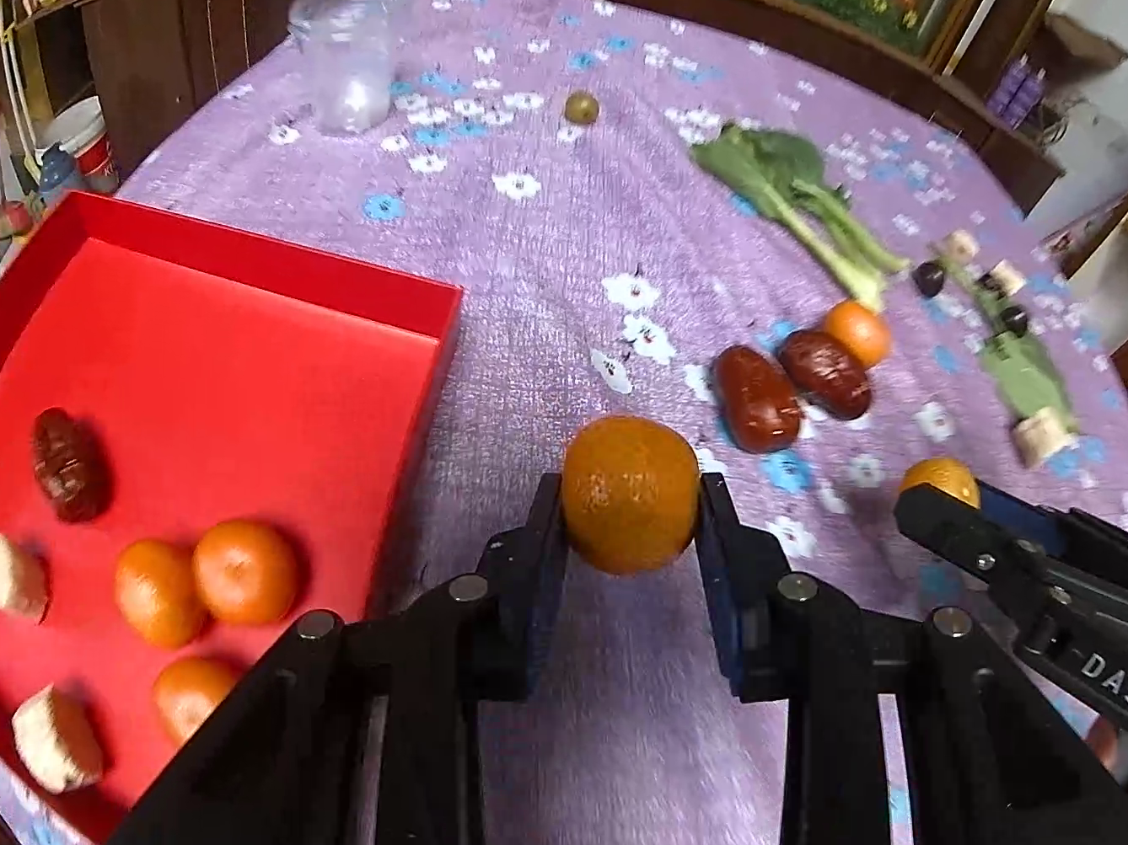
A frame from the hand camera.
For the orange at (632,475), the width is 29 millimetres.
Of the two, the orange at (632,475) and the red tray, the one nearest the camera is the orange.
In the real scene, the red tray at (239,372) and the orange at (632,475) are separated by 164 millimetres, point to point.
